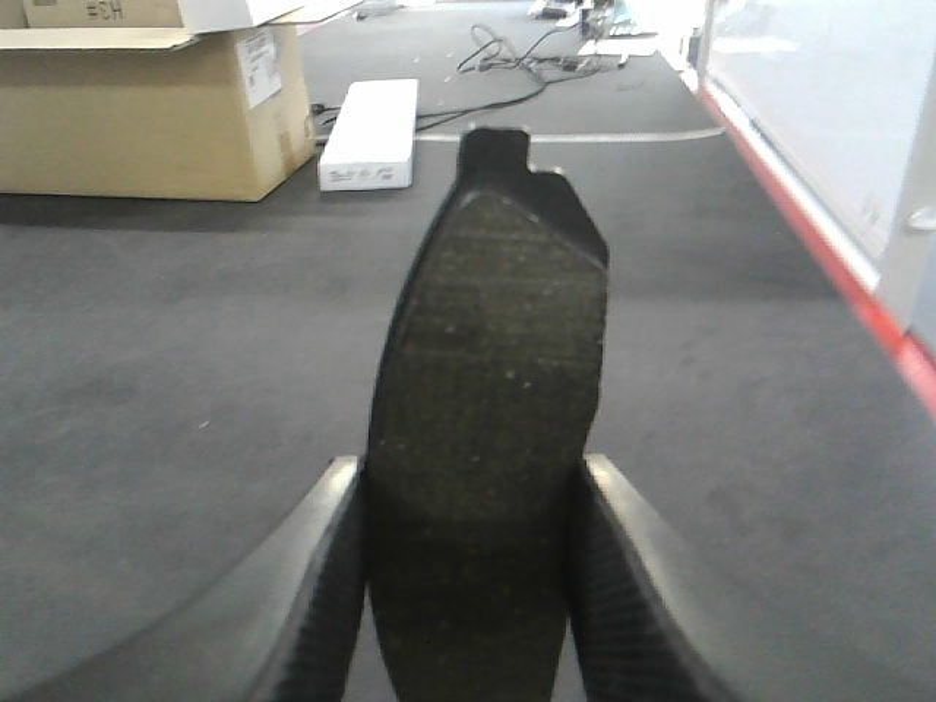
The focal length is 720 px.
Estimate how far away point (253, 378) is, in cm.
67.5
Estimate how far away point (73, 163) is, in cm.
110.1
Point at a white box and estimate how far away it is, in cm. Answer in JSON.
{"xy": [369, 149], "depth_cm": 114.7}
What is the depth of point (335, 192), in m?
1.11
